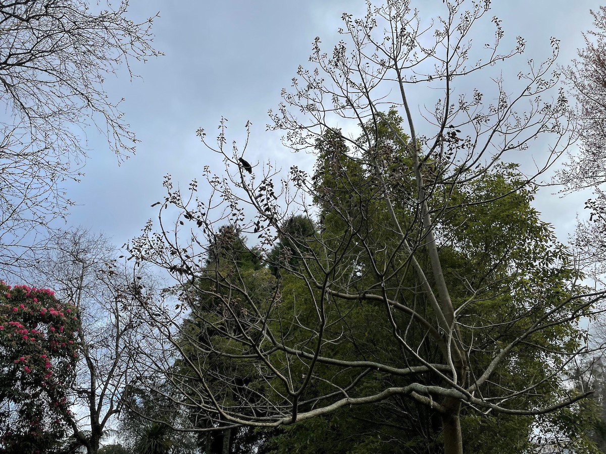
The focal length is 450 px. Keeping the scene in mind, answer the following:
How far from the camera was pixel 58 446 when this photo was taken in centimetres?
1138

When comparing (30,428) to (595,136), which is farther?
(30,428)

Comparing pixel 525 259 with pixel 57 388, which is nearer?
pixel 525 259

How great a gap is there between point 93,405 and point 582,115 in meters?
13.5

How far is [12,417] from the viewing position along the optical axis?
10711 mm

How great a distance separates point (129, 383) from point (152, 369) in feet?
2.23

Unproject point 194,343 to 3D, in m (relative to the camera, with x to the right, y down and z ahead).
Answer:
(-1.17, 1.25, 4.80)

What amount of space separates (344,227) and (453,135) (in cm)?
429

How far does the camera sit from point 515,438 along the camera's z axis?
26.3 feet

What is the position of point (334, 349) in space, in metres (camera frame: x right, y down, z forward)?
(0.64, 2.50, 9.12)

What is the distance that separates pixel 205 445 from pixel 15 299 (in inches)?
407

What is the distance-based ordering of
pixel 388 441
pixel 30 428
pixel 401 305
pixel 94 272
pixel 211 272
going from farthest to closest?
pixel 94 272 → pixel 30 428 → pixel 388 441 → pixel 401 305 → pixel 211 272

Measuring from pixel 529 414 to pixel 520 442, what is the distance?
439 cm

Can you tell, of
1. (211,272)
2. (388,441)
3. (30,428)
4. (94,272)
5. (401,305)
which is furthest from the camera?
(94,272)

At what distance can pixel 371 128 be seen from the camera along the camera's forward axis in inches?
333

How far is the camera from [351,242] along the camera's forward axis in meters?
8.96

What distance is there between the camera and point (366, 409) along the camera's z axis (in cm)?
909

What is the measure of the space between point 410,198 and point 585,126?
207 inches

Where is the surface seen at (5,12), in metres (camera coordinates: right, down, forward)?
(-1.98, -1.43, 2.99)

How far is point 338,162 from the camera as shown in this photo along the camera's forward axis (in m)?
5.07

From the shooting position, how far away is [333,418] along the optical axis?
871cm

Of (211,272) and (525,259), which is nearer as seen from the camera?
(211,272)

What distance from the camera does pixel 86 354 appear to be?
12117mm
